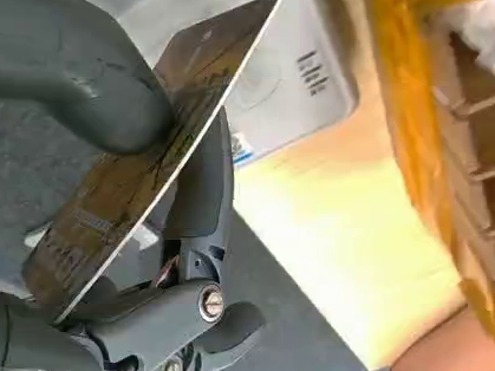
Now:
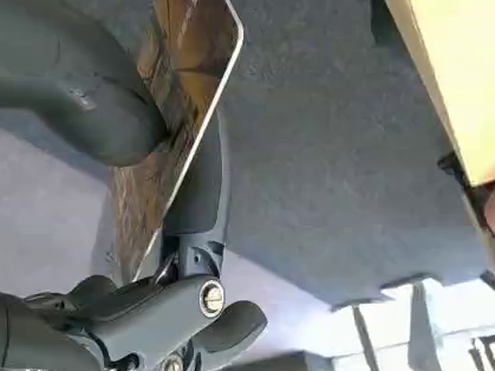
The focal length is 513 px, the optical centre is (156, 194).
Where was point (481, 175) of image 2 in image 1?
[374, 362]
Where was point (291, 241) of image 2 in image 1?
[239, 359]
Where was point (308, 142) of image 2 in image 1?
[251, 269]
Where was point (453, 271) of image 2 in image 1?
out of view
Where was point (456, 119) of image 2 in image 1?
[340, 334]
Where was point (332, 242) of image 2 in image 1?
[279, 360]
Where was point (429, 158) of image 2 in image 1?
hidden
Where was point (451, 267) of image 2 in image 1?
out of view
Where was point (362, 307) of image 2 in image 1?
out of view
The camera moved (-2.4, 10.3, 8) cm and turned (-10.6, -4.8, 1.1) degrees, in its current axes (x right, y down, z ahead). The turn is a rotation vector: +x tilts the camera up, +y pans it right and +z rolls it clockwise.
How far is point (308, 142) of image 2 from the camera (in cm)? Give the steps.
Match in image 1: (251, 269)
Lens distortion: small
Without the rotation = (251, 269) rotated by (10.6, 4.8, -1.1) degrees = (296, 172)
Shift in y = 172 - 142 = 30 px
Pixels from centre = 172 - 194 = -22 px
Depth = (focal length × move down - pixels from centre × move ahead) / shift = (513 × 10.3 - (-22) × 8) / 30 = (5283.9 - (-176)) / 30 = 5459.9 / 30 = 182.0 cm
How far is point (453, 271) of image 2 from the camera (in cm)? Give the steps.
Match in image 1: out of view, so can't triangulate
Estimated depth ≈ 321.9 cm
